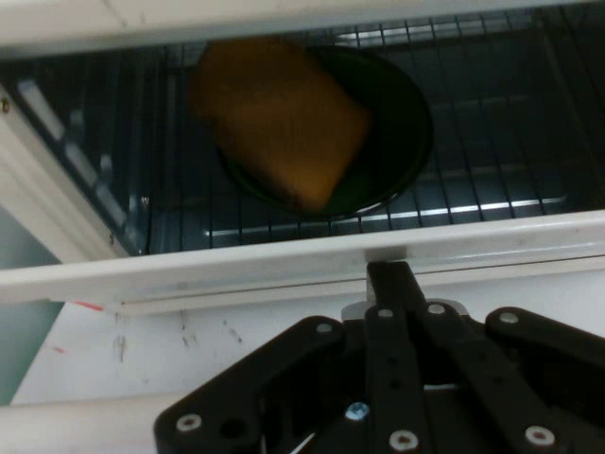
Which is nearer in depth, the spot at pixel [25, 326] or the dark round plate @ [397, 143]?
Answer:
dark round plate @ [397, 143]
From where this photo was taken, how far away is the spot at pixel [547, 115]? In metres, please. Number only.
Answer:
0.470
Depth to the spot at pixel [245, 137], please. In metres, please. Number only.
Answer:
0.377
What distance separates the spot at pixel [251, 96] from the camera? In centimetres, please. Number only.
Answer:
37.7
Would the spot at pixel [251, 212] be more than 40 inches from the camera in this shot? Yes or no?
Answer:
No
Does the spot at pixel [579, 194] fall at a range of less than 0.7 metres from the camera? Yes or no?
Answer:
Yes
